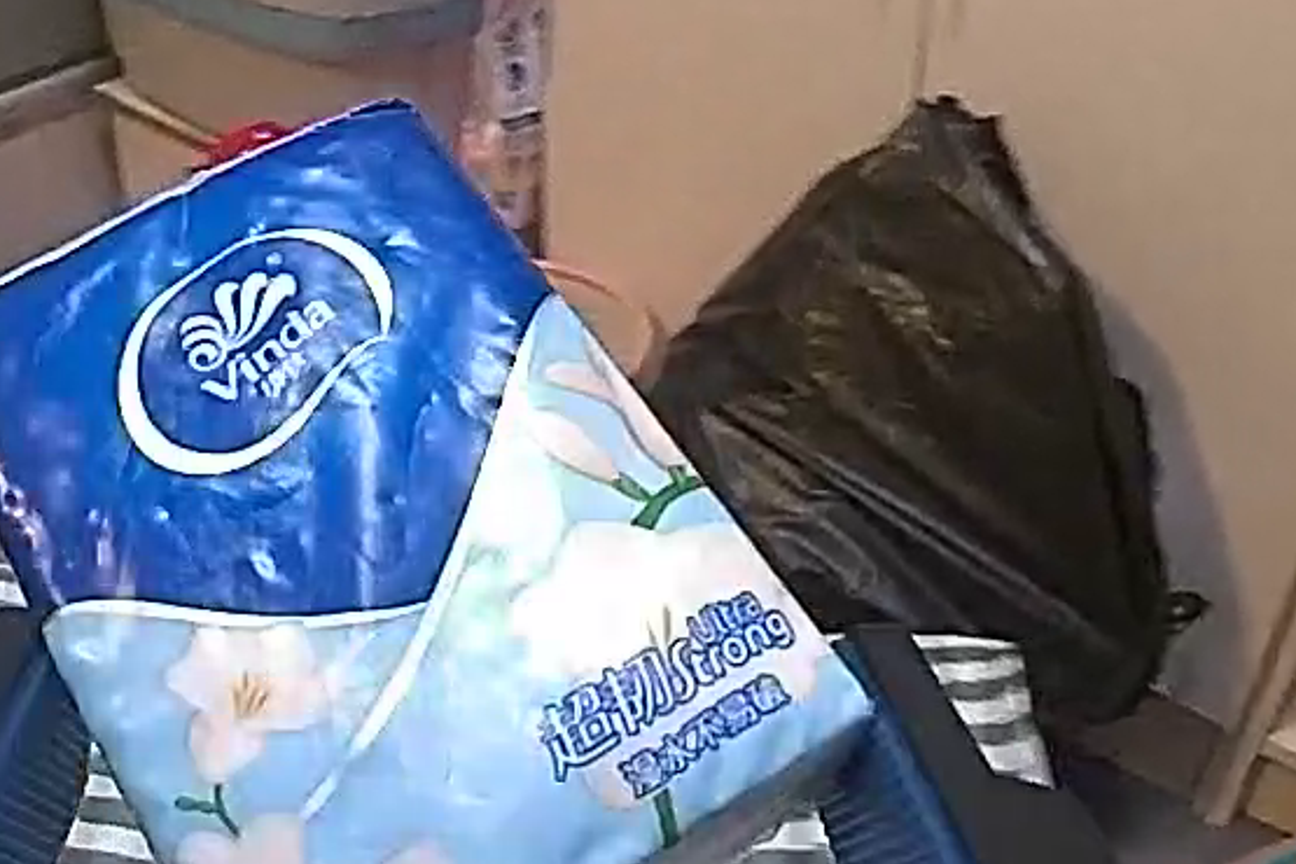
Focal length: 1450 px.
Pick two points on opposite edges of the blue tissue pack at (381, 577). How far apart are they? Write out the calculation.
Real span ≈ 5.0 cm
Edge pixels: (92, 732), (660, 428)
Span in pixels = sqrt((660 - 92)^2 + (732 - 428)^2) = 644 px
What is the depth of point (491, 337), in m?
0.119
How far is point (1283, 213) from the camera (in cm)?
73.0
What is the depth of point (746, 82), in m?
1.009
